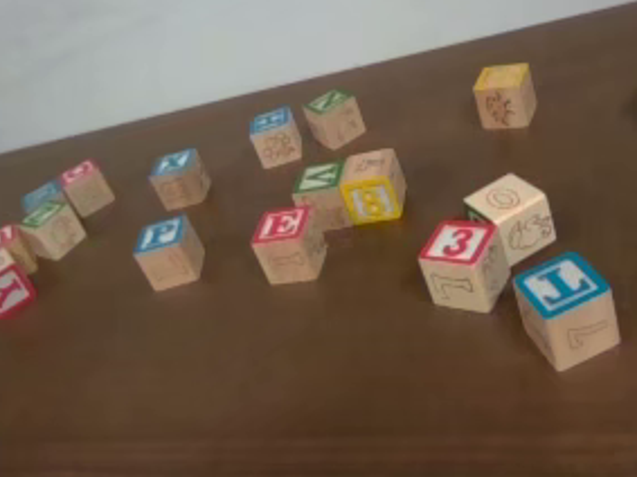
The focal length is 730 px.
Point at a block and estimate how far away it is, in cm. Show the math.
Position in the image: (563, 293)
Edges: (545, 264), (592, 357)
Size in pixels = sqrt((592 - 545)^2 + (357 - 264)^2) = 104 px
Physical size ≈ 4.1 cm
Distance from the camera = focal length * physical size / size in pixels = 730 * 4.1 / 104 = 28.8 cm
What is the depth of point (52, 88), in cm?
71.9
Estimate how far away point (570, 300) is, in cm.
29.2
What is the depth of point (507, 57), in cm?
56.9
